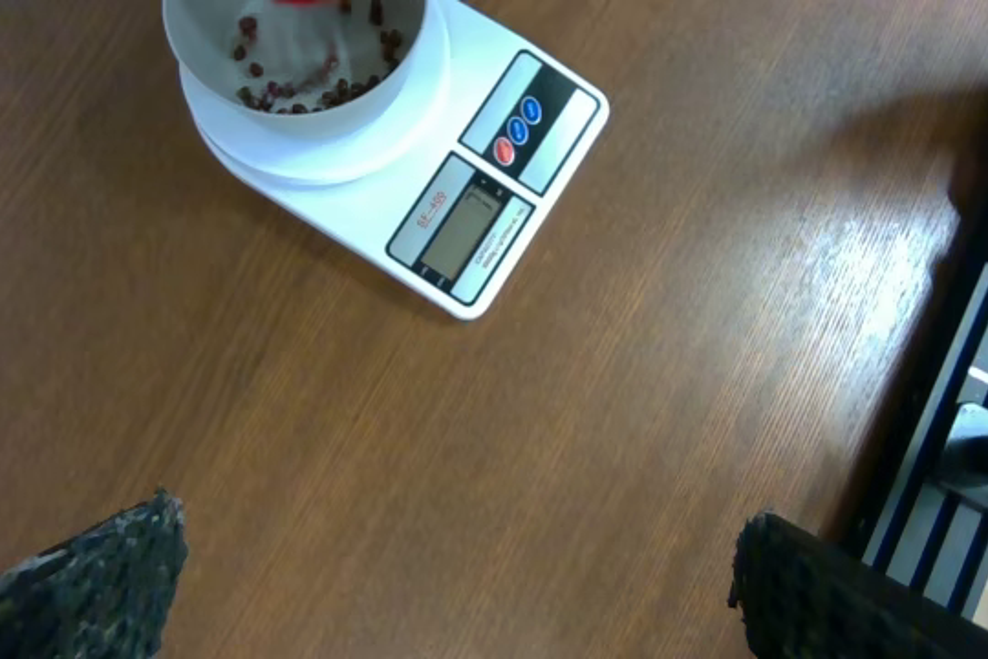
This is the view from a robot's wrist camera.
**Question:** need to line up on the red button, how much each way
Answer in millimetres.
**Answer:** You'd go 18 mm to the right and 19 mm up.

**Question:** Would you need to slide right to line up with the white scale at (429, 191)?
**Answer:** no

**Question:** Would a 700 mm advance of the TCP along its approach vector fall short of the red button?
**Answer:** no

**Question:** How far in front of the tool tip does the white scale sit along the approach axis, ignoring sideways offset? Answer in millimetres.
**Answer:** 250 mm in the pointing direction.

